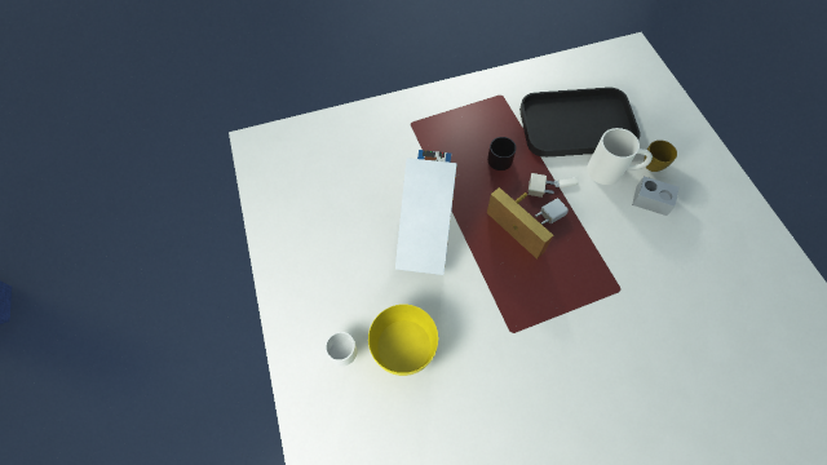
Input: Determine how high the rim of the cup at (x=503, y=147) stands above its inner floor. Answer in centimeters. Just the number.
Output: 4.1
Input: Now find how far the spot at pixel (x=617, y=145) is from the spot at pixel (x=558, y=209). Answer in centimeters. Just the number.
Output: 18.5
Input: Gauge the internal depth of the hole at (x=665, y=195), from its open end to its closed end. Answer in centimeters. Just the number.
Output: 0.7
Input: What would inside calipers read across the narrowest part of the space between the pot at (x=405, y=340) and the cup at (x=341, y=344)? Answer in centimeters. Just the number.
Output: 2.4
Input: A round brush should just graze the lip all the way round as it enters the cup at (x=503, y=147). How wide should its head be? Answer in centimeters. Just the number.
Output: 4.8
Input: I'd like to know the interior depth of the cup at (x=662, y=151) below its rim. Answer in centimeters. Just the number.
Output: 4.3
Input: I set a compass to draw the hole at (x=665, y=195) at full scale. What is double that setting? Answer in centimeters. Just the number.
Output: 2.4
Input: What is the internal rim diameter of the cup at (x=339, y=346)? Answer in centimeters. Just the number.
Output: 4.5
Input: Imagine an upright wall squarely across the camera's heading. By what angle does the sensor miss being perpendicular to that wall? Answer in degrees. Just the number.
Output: 27
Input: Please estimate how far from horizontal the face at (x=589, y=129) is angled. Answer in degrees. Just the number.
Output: 0
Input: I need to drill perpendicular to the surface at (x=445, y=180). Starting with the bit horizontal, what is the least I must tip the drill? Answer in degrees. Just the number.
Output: 55
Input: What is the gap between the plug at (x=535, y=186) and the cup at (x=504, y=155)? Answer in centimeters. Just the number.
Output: 4.7
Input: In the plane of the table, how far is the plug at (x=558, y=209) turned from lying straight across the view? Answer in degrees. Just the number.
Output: 31
